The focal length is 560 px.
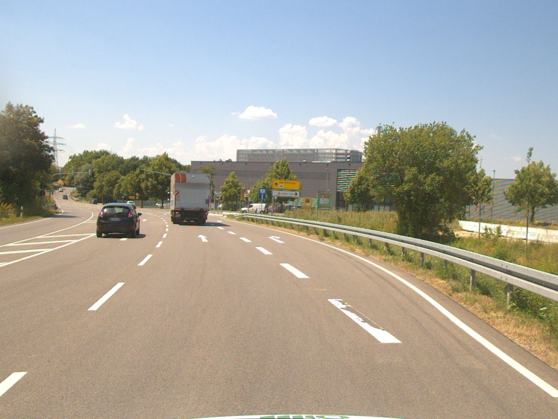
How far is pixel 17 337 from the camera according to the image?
21.1ft

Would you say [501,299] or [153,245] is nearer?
[501,299]

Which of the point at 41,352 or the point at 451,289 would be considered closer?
the point at 41,352

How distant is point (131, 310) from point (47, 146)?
53.8 meters

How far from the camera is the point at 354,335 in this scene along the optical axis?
22.5 feet

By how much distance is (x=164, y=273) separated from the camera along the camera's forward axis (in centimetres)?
1244

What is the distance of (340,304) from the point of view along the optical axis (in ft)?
29.8

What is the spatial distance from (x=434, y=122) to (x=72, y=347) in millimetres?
32716

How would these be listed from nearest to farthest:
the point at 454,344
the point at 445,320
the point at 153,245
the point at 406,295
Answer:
1. the point at 454,344
2. the point at 445,320
3. the point at 406,295
4. the point at 153,245

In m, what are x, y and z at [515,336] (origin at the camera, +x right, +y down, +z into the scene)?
(2.98, 1.52, 7.11)

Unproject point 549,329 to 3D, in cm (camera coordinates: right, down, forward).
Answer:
(334, 141, 697)

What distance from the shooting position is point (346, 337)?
6.77 metres

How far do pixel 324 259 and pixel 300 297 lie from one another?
7341 mm

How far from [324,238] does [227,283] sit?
1472 centimetres

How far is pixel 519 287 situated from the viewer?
9.80 m

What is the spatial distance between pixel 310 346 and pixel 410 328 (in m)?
1.79

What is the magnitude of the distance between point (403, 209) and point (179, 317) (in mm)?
30445

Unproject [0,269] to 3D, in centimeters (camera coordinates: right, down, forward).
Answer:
(-630, 128, 1268)

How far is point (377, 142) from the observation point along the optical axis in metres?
36.1

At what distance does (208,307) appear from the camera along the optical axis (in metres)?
8.47

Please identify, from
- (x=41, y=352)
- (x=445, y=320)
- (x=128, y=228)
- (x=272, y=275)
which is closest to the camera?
(x=41, y=352)

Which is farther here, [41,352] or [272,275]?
[272,275]

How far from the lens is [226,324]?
736 cm
